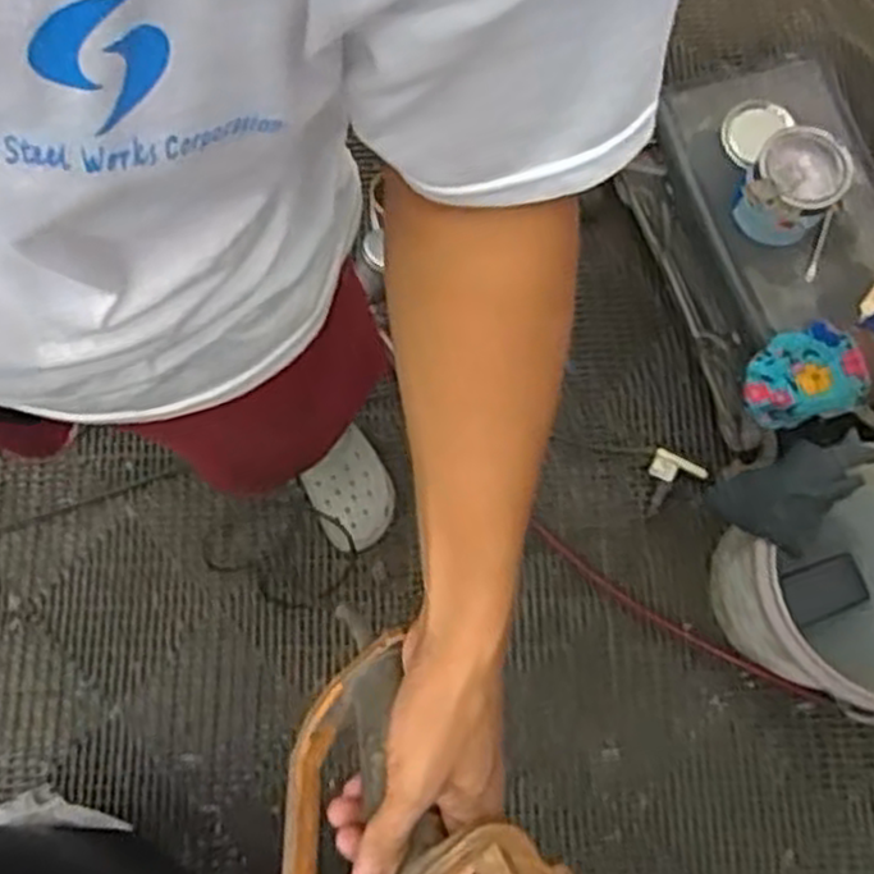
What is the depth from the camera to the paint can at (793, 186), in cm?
114.4
